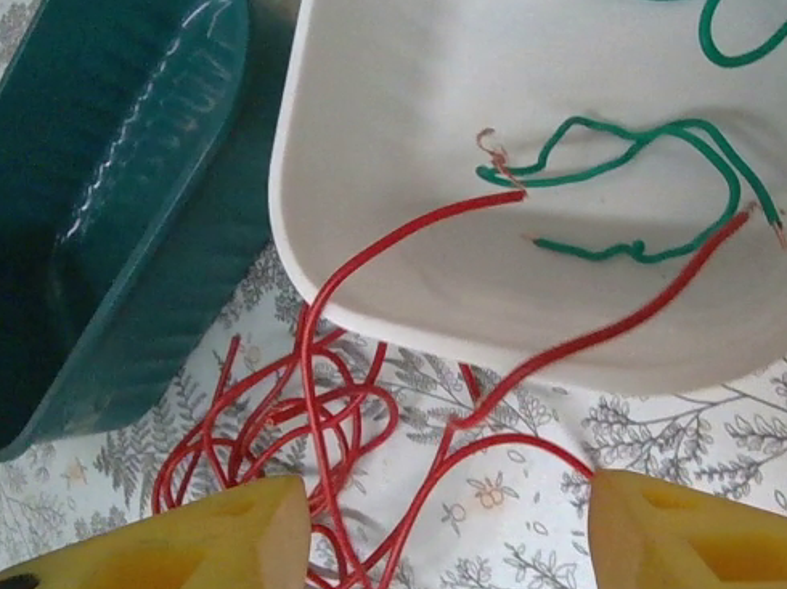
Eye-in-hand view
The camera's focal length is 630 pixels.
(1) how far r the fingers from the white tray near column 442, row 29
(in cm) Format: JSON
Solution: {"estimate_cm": 19.5}
